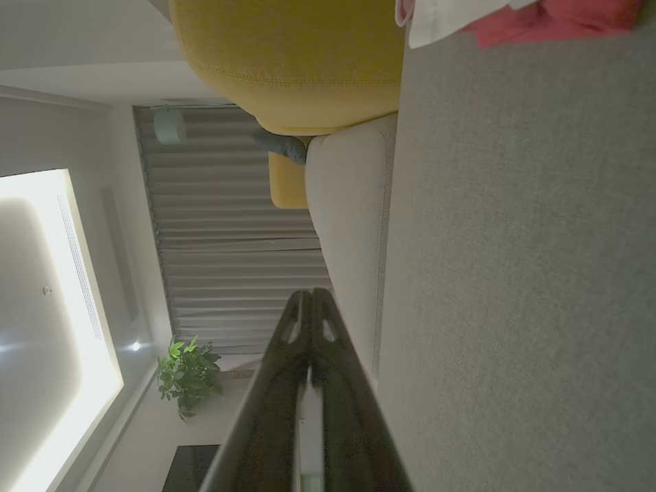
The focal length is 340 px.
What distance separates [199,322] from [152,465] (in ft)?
5.56

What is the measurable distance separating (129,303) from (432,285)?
13.959ft

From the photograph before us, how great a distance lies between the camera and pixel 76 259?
2846 mm

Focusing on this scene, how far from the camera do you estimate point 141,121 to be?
347.2 centimetres

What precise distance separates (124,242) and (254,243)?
146.8cm

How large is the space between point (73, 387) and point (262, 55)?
347.2cm

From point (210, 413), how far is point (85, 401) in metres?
1.17

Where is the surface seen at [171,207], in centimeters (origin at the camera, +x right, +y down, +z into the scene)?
(-174.8, -43.0, 370.3)

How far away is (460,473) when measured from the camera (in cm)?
22.7

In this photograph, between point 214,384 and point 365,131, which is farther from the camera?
point 214,384

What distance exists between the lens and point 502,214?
188 mm

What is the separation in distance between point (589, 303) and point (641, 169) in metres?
0.05

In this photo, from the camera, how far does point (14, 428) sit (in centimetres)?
207.5

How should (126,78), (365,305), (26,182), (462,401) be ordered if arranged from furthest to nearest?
(26,182) → (126,78) → (365,305) → (462,401)

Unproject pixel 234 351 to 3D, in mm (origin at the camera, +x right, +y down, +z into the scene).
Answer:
(-1230, 1384, 4262)

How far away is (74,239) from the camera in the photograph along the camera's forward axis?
2.81 m

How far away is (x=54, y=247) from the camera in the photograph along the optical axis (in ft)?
8.66

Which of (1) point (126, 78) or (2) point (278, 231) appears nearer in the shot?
(1) point (126, 78)

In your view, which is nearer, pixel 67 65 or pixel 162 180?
pixel 67 65

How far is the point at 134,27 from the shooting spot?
1584 millimetres

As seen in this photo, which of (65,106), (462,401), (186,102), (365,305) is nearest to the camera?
(462,401)

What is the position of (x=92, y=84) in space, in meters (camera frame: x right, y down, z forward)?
(-1.529, -1.053, 2.152)

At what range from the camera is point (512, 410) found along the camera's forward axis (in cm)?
17.8
